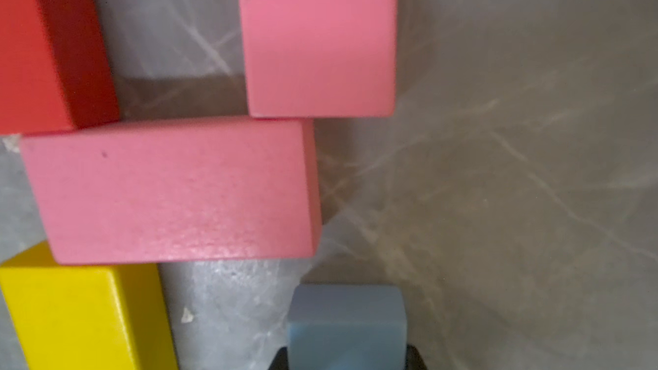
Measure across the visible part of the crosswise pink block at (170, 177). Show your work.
Physical size: about 3.0 cm
Edge pixels: (168, 120), (173, 261)
Size in pixels = sqrt((173 - 168)^2 + (261 - 120)^2) = 141 px
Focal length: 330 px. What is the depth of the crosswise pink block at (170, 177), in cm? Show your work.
Distance from the camera = focal length * physical size / size in pixels = 330 * 3.0 / 141 = 7.0 cm
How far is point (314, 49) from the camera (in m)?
0.063
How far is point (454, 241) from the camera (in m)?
0.087
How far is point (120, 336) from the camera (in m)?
0.083
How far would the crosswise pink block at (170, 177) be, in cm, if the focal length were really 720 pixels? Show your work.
Distance from the camera = focal length * physical size / size in pixels = 720 * 3.0 / 141 = 15.3 cm
